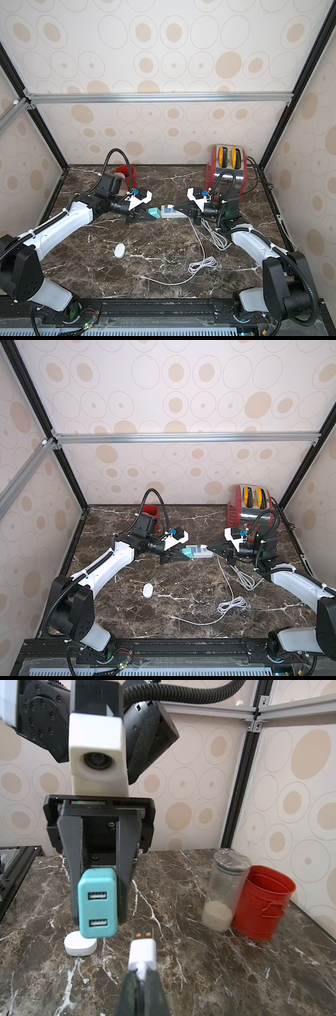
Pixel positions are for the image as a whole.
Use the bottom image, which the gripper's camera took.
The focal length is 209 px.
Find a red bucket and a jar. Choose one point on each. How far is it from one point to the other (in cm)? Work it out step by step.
Red bucket: pixel (263, 902), depth ≈ 39.9 cm
Jar: pixel (223, 892), depth ≈ 41.1 cm
Offset in the image plane ≈ 7.4 cm
Depth offset = 41.1 - 39.9 = 1.2 cm
Distance = sqrt(offset in the image plane^2 + depth offset^2) = sqrt(7.4^2 + 1.2^2) = 7.5 cm
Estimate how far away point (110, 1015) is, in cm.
31.0
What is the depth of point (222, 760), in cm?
72.4
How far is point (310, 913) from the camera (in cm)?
53.5
